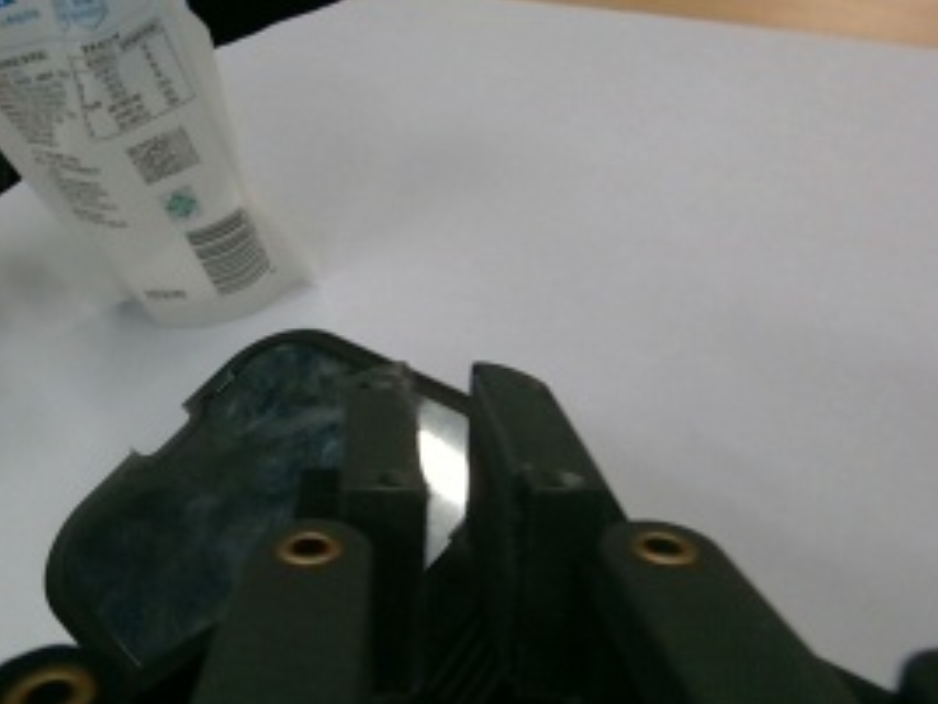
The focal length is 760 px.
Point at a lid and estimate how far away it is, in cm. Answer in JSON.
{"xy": [201, 495], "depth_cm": 14.1}
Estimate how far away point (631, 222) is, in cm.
27.7
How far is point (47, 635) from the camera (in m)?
0.234
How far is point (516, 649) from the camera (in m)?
0.080
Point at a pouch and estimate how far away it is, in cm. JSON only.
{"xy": [120, 141], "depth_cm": 24.2}
